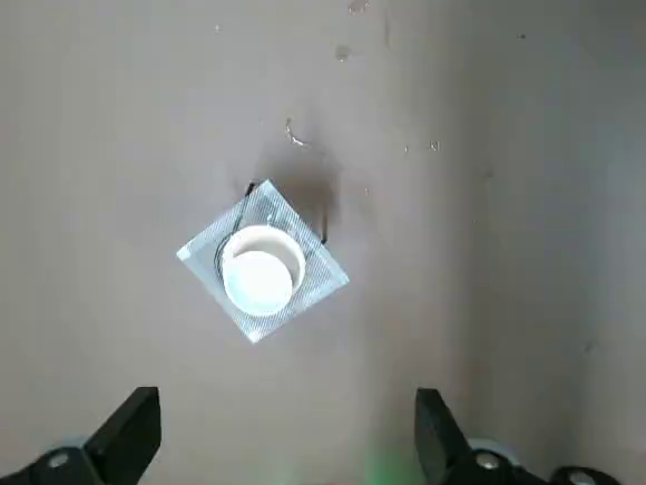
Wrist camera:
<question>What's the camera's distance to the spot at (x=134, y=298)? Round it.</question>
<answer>60 cm or so.</answer>
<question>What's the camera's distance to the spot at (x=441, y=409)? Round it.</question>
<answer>12 cm or so.</answer>
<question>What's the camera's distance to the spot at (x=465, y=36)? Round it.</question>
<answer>47 cm or so.</answer>
